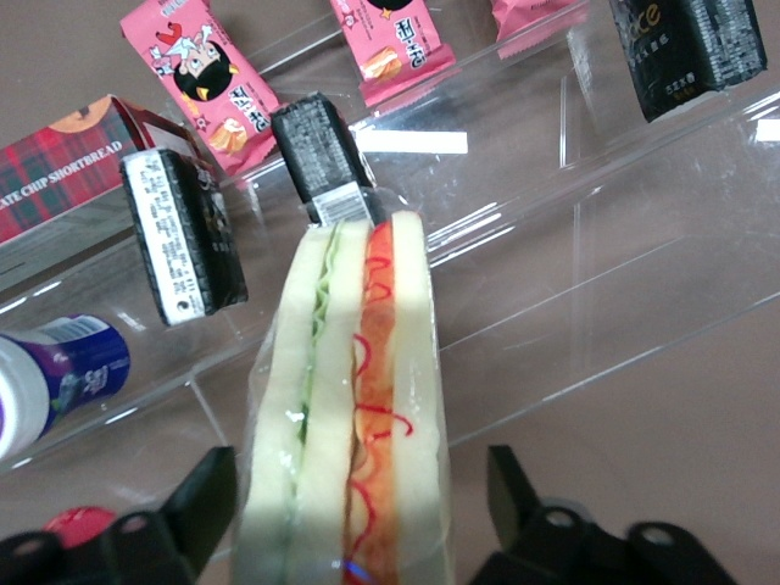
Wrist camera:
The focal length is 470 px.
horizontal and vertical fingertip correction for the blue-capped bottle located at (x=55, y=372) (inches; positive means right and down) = (-5, -1)
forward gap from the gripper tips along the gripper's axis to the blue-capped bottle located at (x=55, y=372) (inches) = 2
